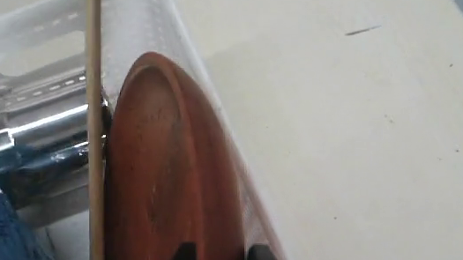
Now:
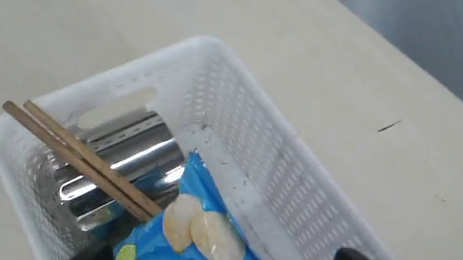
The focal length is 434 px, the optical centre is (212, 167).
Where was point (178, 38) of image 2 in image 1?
out of view
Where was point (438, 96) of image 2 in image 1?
[435, 10]
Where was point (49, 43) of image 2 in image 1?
out of view
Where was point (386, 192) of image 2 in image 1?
[330, 103]
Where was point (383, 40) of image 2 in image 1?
out of view
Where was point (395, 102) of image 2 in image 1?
[379, 10]
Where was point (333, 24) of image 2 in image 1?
out of view
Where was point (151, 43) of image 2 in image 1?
out of view
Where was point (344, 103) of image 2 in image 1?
[319, 3]
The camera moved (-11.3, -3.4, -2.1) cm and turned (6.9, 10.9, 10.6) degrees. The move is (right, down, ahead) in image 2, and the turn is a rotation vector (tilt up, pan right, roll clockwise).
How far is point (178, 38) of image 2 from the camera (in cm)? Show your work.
Same point in image 1: out of view, so can't triangulate
Depth by eye ≈ 37.4 cm
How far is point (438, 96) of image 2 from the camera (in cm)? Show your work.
Same point in image 1: (435, 10)
Lens distortion: small
With the camera's turn undone = (435, 10) rotated by (-6.9, -10.9, -10.6) degrees = (309, 48)
Disparity in x = 309 - 438 = -129 px
Pixels from centre = 309 - 212 = 97 px
Depth = (focal length * move right - pixels from centre * move ahead) / disparity = (434 * (-11.3) - 97 * (-2.1)) / (-129) = (-4904.2 - (-203.7)) / (-129) = -4700.5 / (-129) = 36.4 cm
